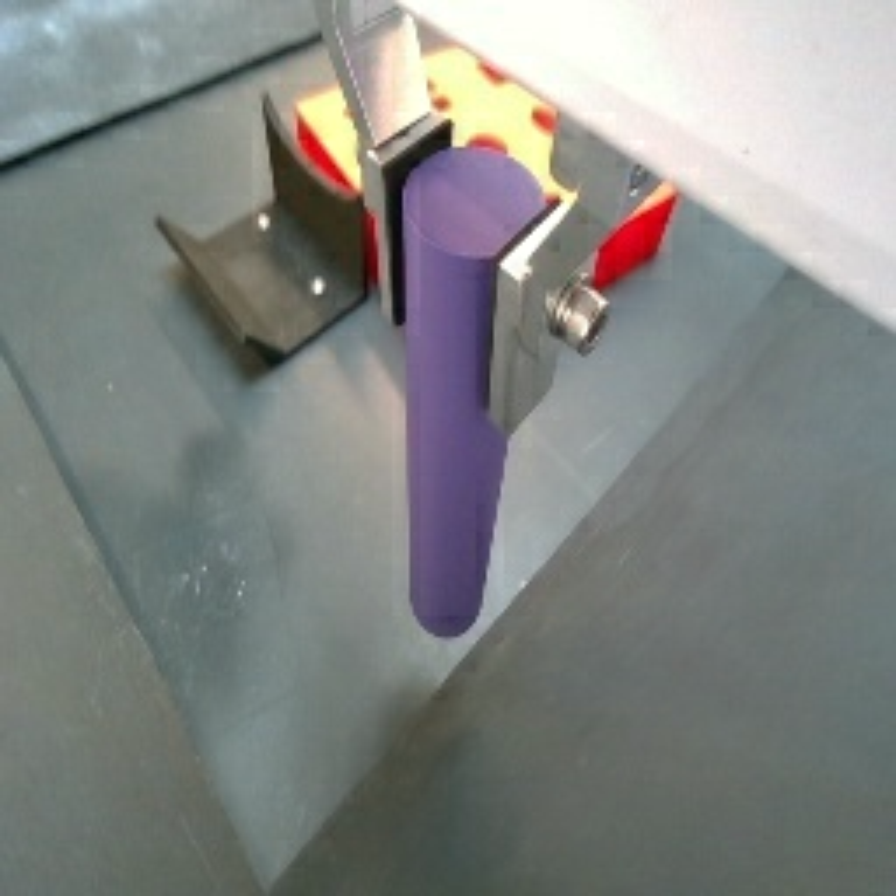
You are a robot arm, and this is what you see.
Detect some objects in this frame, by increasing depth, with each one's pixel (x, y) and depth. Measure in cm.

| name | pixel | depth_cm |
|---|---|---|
| black plastic bracket | [281, 274] | 41.9 |
| red and yellow block | [488, 110] | 46.8 |

